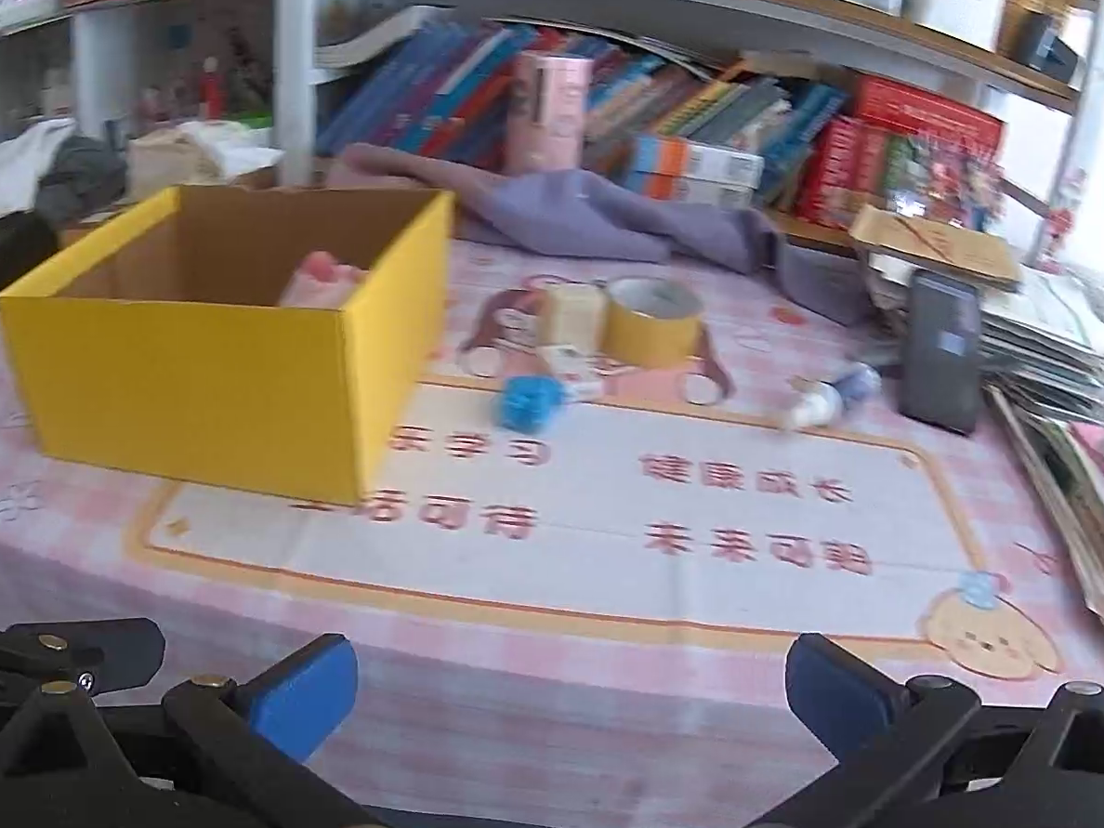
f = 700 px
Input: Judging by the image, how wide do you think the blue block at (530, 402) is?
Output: about 4 cm
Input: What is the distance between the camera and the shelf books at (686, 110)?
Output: about 74 cm
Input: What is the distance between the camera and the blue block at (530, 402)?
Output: about 44 cm
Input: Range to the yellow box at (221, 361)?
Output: about 32 cm
